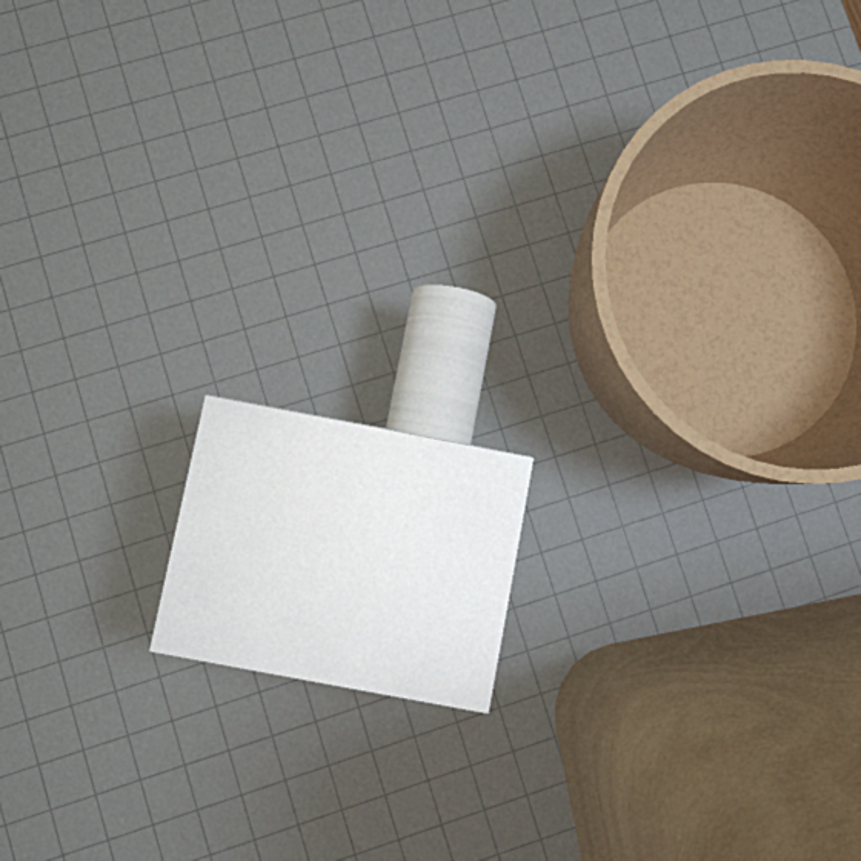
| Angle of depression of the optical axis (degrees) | 84° |
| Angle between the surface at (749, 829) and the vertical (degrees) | 0° |
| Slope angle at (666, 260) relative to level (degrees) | 0° |
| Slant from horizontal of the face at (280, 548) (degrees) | 0° |
